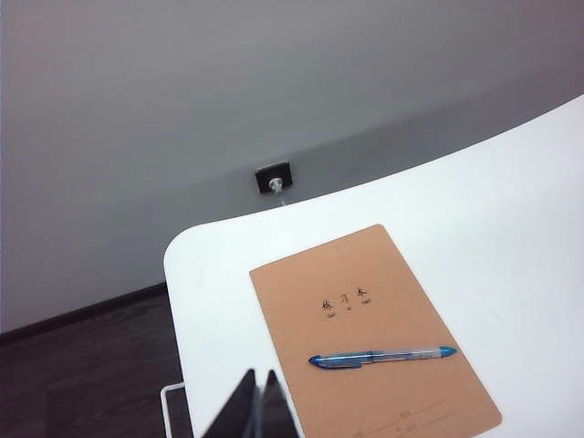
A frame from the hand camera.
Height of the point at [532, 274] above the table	0 in
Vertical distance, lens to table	18 in
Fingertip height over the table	14 in
